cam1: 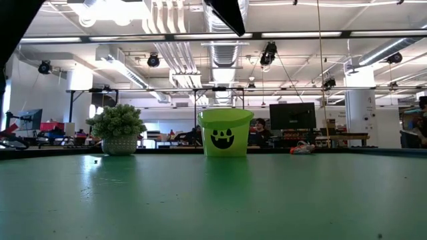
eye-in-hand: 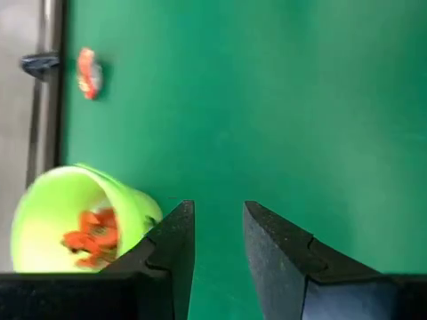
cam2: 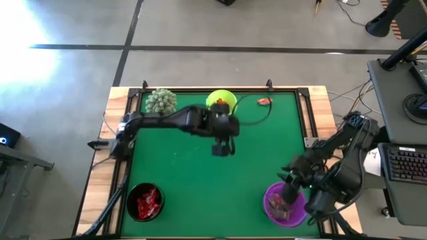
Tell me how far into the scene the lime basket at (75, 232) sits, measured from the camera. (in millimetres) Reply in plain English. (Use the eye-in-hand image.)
Its depth is about 343 millimetres.

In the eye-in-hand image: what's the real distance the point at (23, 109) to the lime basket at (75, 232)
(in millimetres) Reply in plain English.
Somewhere around 1743 millimetres.

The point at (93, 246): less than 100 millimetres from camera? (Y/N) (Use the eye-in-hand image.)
N.

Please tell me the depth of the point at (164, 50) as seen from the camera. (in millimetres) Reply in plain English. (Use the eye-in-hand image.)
Maybe 408 millimetres.

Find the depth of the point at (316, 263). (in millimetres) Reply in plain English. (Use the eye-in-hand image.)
It's 64 millimetres away.

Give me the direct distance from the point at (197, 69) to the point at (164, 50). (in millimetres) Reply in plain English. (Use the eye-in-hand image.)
Roughly 62 millimetres in a straight line.

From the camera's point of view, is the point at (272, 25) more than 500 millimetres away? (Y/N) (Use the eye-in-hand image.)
N.

